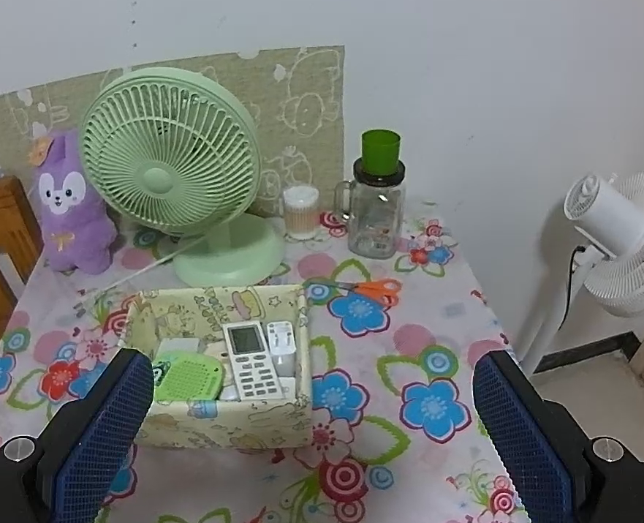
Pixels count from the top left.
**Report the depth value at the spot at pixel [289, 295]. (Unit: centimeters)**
Its depth is about 50.2 cm.

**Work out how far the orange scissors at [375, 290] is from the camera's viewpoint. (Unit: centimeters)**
62.7 cm, roughly.

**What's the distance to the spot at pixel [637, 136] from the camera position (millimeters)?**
I'd say 774 mm.

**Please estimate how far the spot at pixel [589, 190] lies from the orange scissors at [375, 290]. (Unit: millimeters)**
roughly 428 mm

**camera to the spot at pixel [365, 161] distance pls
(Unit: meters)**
About 0.596 m.

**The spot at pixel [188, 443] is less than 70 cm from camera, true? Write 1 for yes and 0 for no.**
1

